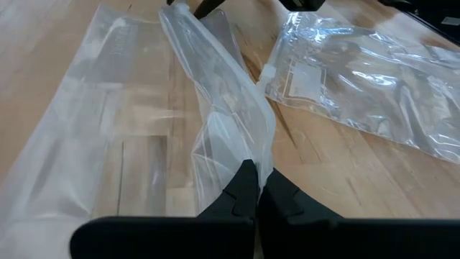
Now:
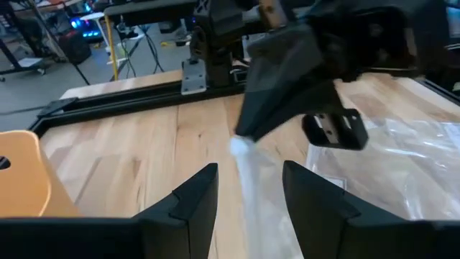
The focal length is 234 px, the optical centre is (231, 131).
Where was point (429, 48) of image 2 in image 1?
moved
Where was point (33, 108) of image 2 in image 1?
out of view
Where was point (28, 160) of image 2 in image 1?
out of view
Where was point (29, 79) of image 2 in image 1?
out of view
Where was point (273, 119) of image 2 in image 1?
moved
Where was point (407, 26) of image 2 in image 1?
moved
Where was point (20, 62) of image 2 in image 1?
out of view
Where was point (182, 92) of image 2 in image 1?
out of view
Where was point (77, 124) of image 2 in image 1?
out of view
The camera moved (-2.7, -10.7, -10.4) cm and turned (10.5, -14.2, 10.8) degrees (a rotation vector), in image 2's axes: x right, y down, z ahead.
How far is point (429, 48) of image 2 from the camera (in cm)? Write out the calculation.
In image 1: it moved, so can't triangulate
Estimated depth ≈ 13.9 cm
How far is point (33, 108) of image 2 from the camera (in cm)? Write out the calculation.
In image 1: out of view, so can't triangulate
Estimated depth ≈ 240.0 cm
